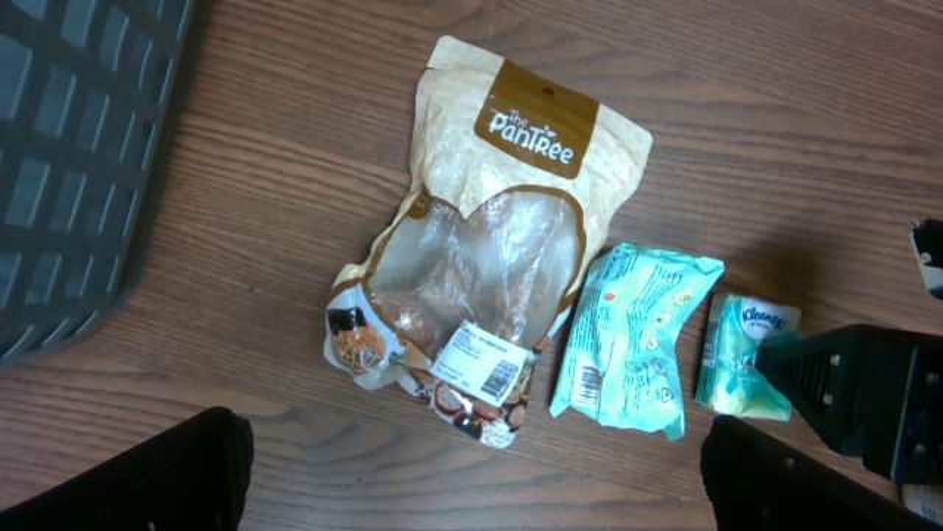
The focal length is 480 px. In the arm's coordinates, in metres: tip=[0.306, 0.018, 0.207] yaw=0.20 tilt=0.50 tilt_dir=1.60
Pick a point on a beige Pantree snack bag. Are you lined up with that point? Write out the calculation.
Beige Pantree snack bag: at (447, 310)
Going straight down, the gripper lands at: (441, 337)
Offset right in the image ≈ 0.004 m
Offset up in the image ≈ 0.015 m
Image right, in the arm's axes = (cos(yaw), sin(yaw)) = (cos(0.20), sin(0.20)) = (0.980, 0.199)
Image up, in the arm's axes = (-sin(yaw), cos(yaw)) = (-0.199, 0.980)
Move = offset right × image right + offset up × image up = 0.004 × (0.980, 0.199) + 0.015 × (-0.199, 0.980) = (0.001, 0.015) m
New position = tip + move = (0.306, 0.018) + (0.001, 0.015) = (0.307, 0.033) m
Length of the move = √(0.001² + 0.015²) = 0.015 m
Lined up (within 0.02 m)? 0.015 < 0.02, so yes
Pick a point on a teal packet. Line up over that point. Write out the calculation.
Teal packet: at (646, 288)
Going straight down, the gripper lands at: (441, 337)
Offset right in the image ≈ 0.122 m
Offset up in the image ≈ 0.029 m
Image right, in the arm's axes = (cos(yaw), sin(yaw)) = (cos(0.20), sin(0.20)) = (0.980, 0.199)
Image up, in the arm's axes = (-sin(yaw), cos(yaw)) = (-0.199, 0.980)
Move = offset right × image right + offset up × image up = 0.122 × (0.980, 0.199) + 0.029 × (-0.199, 0.980) = (0.114, 0.053) m
New position = tip + move = (0.306, 0.018) + (0.114, 0.053) = (0.420, 0.071) m
Length of the move = √(0.114² + 0.053²) = 0.126 m
Lined up before moving (within 0.02 m)? 0.126 ≥ 0.02, so no
